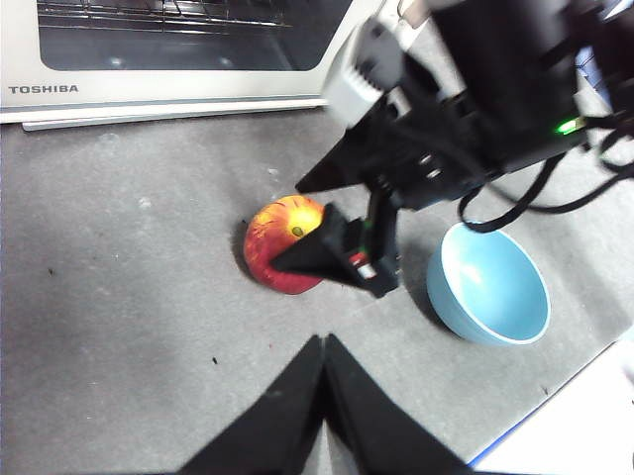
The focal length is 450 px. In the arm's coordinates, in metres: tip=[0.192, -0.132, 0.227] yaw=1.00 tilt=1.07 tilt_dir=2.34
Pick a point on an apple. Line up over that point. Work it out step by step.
Apple: at (281, 242)
Spot straight below the gripper: below the image
Error right in the image ~ 0.029 m
Error up in the image ~ 0.152 m
Image right, in the arm's axes = (cos(yaw), sin(yaw)) = (cos(1.00), sin(1.00)) = (0.540, 0.841)
Image up, in the arm's axes = (-sin(yaw), cos(yaw)) = (-0.841, 0.540)
Move = error right * image right + error up * image up = 0.029 * (0.540, 0.841) + 0.152 * (-0.841, 0.540) = (-0.112, 0.106) m
New position = tip + move = (0.192, -0.132) + (-0.112, 0.106) = (0.080, -0.026) m
Distance to move = sqrt((-0.112)**2 + 0.106**2) = 0.154 m
Lined up to begin with (within 0.02 m)? 0.154 >= 0.02, so no
